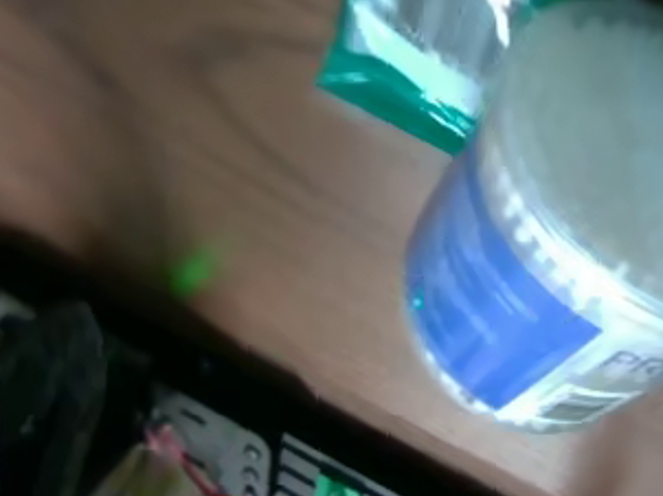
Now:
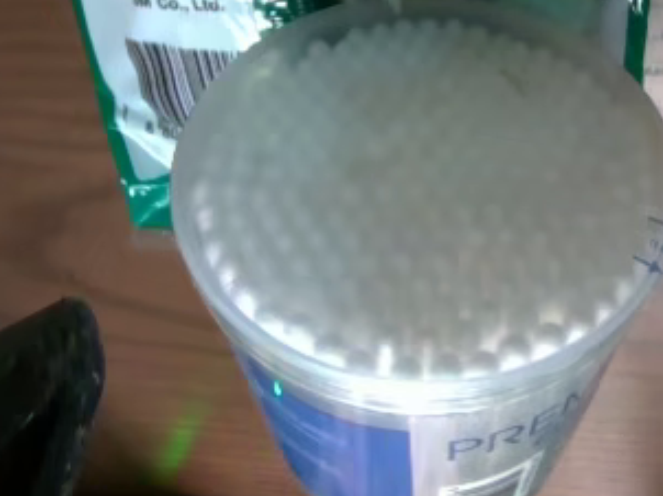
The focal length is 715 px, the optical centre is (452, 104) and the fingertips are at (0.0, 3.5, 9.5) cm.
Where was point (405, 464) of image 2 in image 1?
[567, 352]
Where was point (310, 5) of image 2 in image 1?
out of view
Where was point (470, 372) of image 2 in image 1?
out of view
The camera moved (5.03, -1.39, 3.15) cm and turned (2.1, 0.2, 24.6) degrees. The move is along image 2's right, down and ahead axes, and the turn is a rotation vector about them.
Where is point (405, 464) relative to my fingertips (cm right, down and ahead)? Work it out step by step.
Same point in image 1: (567, 352)
Lens distortion: small
Without the rotation = (567, 352) rotated by (-2.1, -0.2, -24.6) degrees = (665, 310)
Parallax in x = 665 - 405 = 260 px
Pixels from centre = 665 - 452 = 213 px
Depth = (focal length * move right - pixels from centre * move ahead) / parallax = (715 * 5.03 - 213 * 3.15) / 260 = (3596.45 - 670.95) / 260 = 2925.5 / 260 = 11.3 cm
Right of the camera = (x - centre x) * depth / focal length = (405 - 452) * 11.3 / 715 = -0.7 cm
Down from the camera = (y - centre y) * depth / focal length = (464 - 104) * 11.3 / 715 = 5.7 cm
From the fingertips = (right, down, depth) - fingertips = (-0.7, 5.7, 11.3) - (0.0, 3.5, 9.5) = (-0.7, 2.2, 1.8) cm
Between the fingers? no
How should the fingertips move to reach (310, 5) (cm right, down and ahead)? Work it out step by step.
Same point in image 1: out of view, so can't triangulate
Depth: about 15.2 cm
Right of the camera = (x - centre x) * depth / focal length = (310 - 452) * 15.2 / 715 = -3.0 cm
Down from the camera = (y - centre y) * depth / focal length = (5 - 104) * 15.2 / 715 = -2.1 cm
From the fingertips = (right, down, depth) - fingertips = (-3.0, -2.1, 15.2) - (0.0, 3.5, 9.5) = (-3.0, -5.6, 5.7) cm
Between the fingers? no
